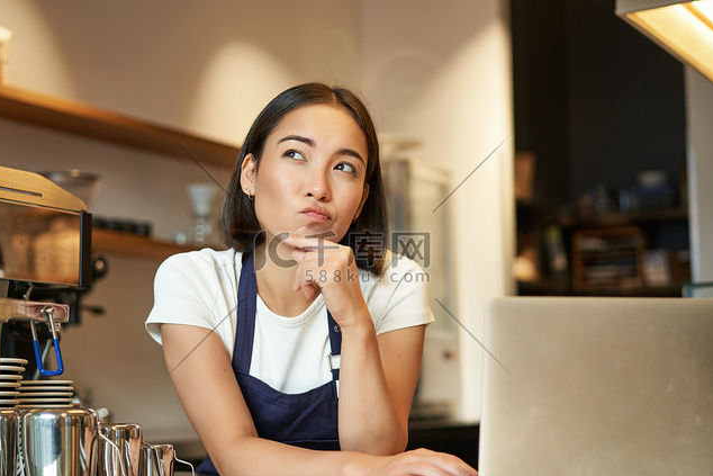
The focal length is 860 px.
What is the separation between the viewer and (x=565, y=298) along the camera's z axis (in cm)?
90

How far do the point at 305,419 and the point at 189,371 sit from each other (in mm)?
235

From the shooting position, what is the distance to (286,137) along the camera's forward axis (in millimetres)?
1461

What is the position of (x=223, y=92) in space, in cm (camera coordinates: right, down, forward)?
(-55, -60, 359)

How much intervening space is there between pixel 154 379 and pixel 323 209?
2070 millimetres

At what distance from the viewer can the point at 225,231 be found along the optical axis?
1633 millimetres

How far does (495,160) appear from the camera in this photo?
13.4ft

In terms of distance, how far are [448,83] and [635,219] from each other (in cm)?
168

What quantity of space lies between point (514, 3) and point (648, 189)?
1346 mm

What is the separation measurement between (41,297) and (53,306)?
0.49 m

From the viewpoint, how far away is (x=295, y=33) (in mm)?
4045

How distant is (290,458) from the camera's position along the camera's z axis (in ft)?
3.67

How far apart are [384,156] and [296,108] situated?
2453mm

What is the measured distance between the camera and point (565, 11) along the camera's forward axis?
5800 mm

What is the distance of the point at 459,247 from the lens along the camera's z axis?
4.08 m

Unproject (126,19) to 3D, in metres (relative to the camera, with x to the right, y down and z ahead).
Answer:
(-0.85, -0.81, 3.21)

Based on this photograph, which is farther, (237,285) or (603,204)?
(603,204)

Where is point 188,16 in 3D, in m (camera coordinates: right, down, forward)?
(-0.68, -0.89, 3.47)

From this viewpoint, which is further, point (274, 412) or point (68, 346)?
point (68, 346)

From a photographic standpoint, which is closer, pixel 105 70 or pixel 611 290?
pixel 105 70

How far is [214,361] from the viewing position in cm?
134

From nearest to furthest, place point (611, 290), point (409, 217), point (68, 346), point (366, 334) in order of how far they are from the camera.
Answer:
point (366, 334) < point (68, 346) < point (409, 217) < point (611, 290)

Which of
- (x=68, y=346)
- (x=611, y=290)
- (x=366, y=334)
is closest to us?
(x=366, y=334)
